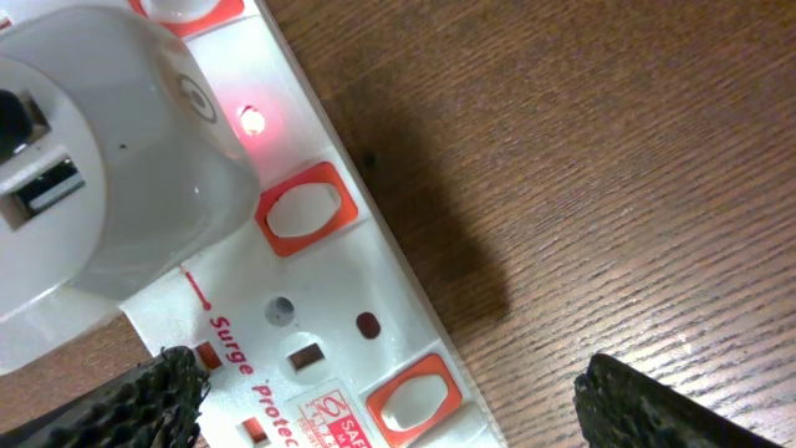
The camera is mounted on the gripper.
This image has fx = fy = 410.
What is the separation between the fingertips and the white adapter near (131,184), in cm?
It's 6.6 cm.
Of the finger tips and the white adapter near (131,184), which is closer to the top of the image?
The white adapter near (131,184) is closer to the top edge than the finger tips.
